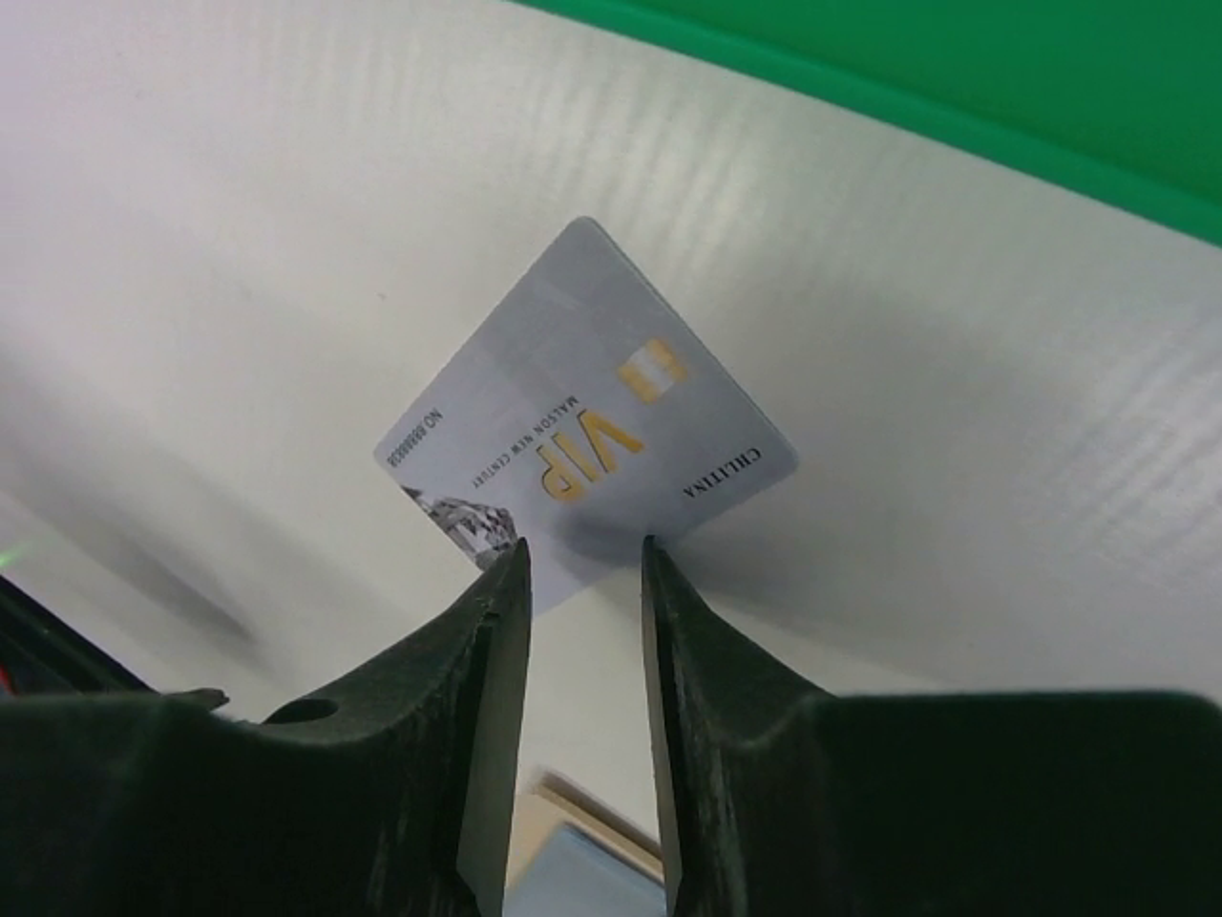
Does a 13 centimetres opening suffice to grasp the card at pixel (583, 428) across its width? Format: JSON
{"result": true}
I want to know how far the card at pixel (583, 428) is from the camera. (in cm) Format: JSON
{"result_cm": 14.1}
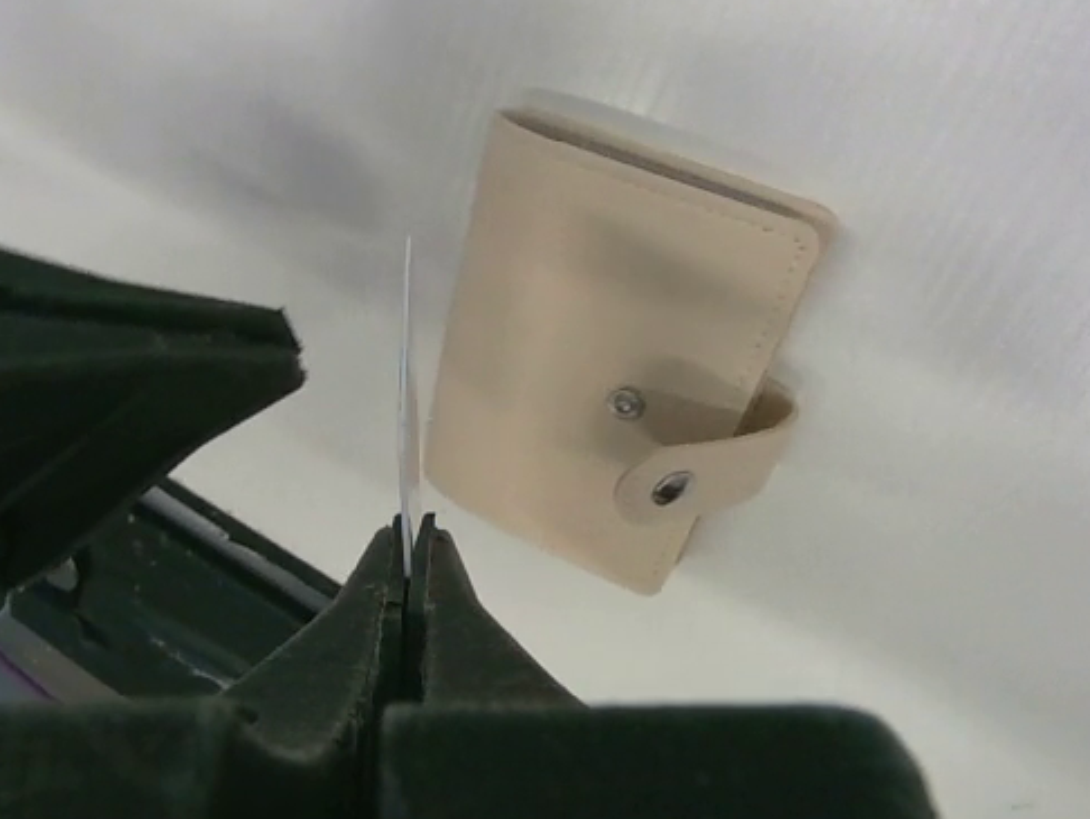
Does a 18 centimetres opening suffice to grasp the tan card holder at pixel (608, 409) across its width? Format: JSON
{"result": true}
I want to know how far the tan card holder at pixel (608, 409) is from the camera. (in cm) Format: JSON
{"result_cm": 21.1}
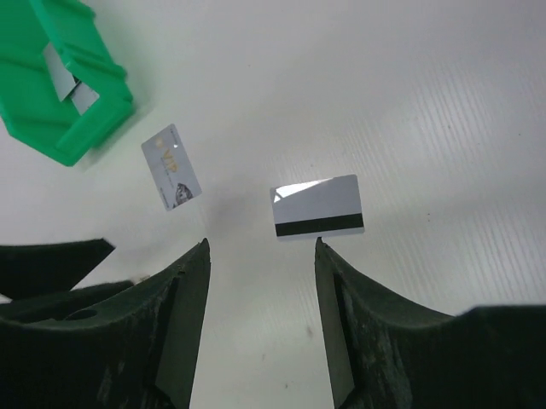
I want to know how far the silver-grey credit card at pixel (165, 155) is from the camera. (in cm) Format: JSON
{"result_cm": 37.5}
